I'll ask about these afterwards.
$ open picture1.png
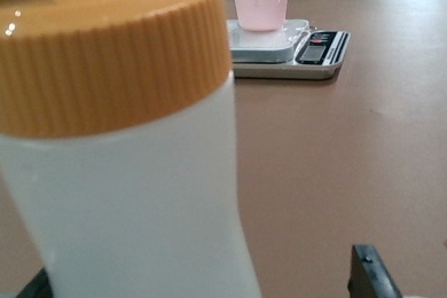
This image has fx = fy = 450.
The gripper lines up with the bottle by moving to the left.
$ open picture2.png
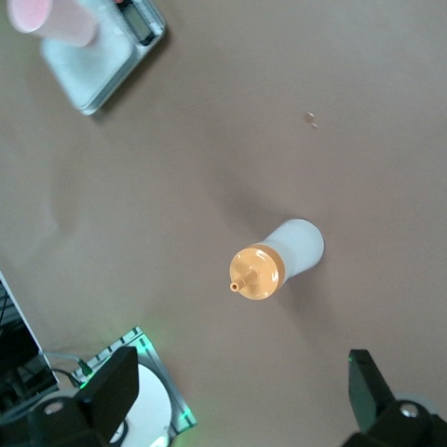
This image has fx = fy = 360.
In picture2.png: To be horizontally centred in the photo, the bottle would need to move left.
